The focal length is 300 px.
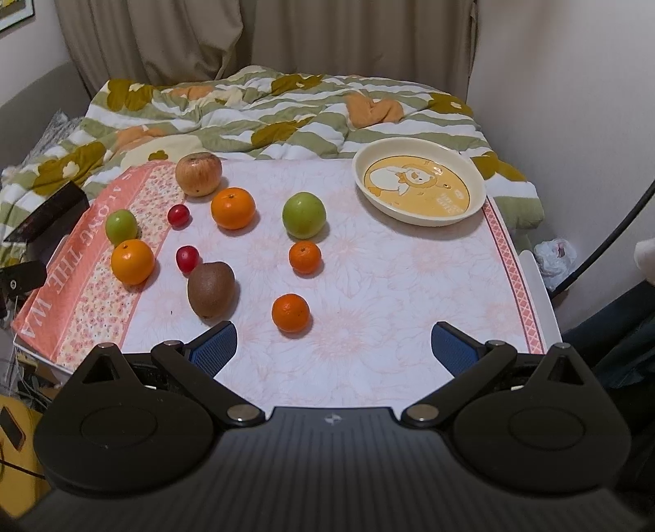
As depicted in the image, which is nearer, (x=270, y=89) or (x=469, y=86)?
(x=270, y=89)

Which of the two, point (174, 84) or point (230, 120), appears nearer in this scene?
point (230, 120)

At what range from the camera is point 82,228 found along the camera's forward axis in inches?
14.34

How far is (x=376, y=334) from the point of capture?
11.66 inches

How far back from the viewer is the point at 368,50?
49.17 inches

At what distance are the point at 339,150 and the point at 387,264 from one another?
1.899ft

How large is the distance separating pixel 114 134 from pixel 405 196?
1060 millimetres

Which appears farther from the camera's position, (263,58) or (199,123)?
(263,58)

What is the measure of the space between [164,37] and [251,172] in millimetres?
1259

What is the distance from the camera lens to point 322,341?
29.1 centimetres

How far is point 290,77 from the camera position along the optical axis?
3.896 feet

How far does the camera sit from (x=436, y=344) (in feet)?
0.421

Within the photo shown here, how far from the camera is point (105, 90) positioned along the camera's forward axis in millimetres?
880

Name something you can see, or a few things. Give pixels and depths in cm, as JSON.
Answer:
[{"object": "desk", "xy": [389, 295], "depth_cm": 32.5}, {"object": "dish", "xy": [420, 186], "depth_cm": 43.4}, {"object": "small mandarin", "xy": [305, 257], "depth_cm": 32.6}, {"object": "brown kiwi", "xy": [211, 289], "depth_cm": 28.5}, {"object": "yellowish-red apple", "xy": [199, 174], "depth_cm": 38.9}, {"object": "small red fruit", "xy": [178, 215], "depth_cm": 37.6}]

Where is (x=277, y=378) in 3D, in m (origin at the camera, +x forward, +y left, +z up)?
(0.265, 0.051, -0.116)

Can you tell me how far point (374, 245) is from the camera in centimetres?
37.0

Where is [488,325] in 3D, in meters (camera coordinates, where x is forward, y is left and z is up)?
(0.298, -0.172, -0.078)

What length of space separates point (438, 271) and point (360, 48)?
1351 millimetres
